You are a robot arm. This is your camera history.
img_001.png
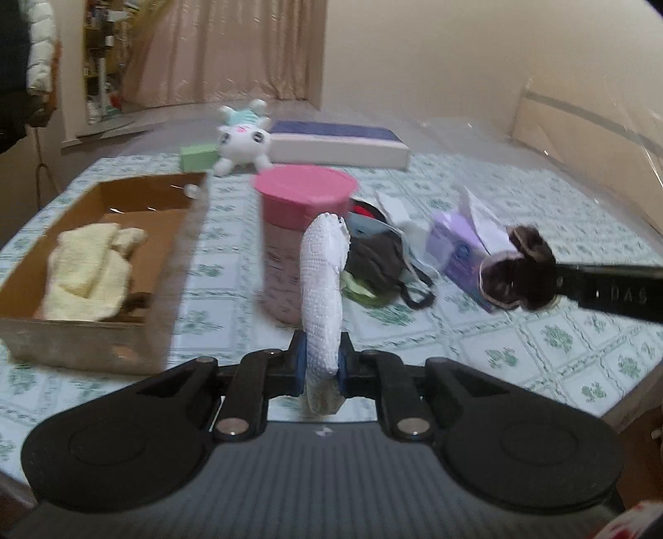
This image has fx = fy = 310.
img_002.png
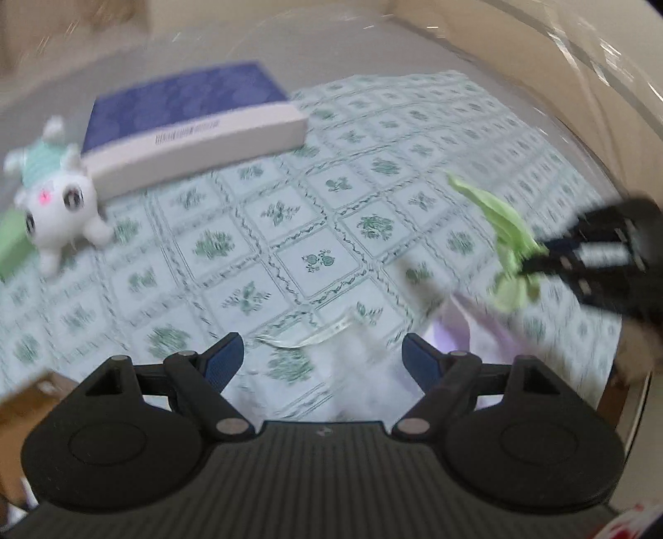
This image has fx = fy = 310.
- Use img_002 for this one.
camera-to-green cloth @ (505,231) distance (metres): 0.21
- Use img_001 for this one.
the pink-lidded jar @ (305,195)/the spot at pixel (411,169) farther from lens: spot at pixel (411,169)
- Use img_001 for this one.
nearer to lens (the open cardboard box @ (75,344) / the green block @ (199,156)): open cardboard box
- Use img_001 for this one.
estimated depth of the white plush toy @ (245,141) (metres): 0.62
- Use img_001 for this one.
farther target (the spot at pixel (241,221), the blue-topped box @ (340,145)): blue-topped box @ (340,145)
